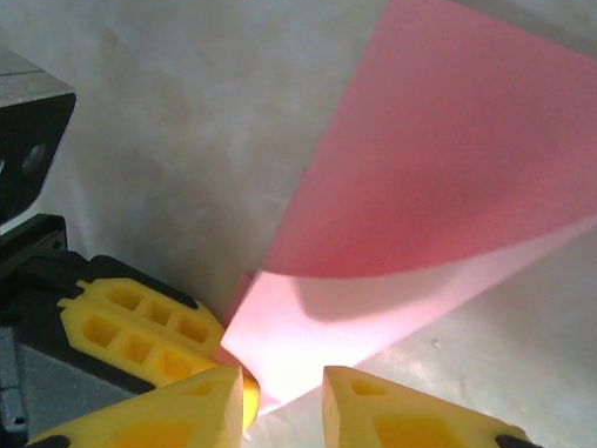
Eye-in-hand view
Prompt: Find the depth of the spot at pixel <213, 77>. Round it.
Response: 6 in

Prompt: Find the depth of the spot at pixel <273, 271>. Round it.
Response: 6 in

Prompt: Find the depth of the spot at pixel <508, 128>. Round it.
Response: 4 in

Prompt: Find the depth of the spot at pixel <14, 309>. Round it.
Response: 5 in

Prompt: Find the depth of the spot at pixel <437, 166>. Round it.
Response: 5 in

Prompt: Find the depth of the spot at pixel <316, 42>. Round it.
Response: 5 in

